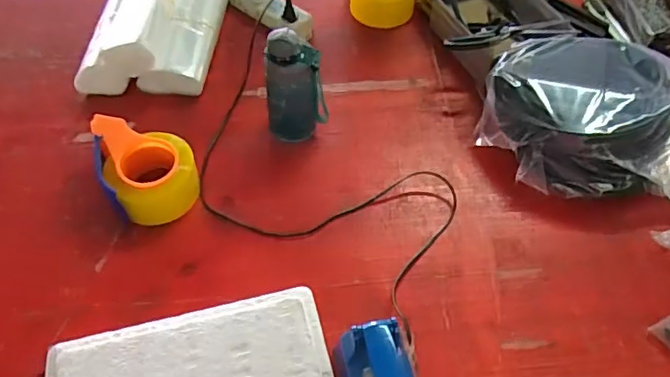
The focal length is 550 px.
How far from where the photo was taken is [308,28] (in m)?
0.928

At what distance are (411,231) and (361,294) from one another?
0.113m

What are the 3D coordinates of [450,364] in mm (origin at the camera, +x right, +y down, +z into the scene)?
(133, 201, 624)

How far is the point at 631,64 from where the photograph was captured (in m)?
0.752

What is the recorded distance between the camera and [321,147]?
80.5cm

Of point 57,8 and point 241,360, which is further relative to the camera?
point 57,8

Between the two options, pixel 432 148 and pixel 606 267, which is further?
pixel 432 148

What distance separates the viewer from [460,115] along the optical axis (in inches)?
33.34

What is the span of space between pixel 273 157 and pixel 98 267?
0.275m

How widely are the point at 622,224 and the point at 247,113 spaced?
55.1cm

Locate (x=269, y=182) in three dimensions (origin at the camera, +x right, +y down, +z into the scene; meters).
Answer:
(-0.092, -0.008, 0.768)

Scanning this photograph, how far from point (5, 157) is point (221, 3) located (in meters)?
0.424

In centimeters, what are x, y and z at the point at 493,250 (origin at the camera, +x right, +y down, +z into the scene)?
(20.5, 8.0, 70.4)

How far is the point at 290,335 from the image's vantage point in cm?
57.2

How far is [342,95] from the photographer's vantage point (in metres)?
0.855

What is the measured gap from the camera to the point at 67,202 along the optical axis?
0.728 metres

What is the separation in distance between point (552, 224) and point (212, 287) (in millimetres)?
449

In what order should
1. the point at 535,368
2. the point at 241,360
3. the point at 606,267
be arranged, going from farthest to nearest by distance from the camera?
the point at 606,267, the point at 535,368, the point at 241,360

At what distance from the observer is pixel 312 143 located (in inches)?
31.87

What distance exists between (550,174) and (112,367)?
59.7cm

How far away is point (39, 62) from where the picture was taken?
87.9cm

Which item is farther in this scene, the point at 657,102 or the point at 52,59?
the point at 52,59

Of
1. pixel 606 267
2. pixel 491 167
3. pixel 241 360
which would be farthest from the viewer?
pixel 491 167
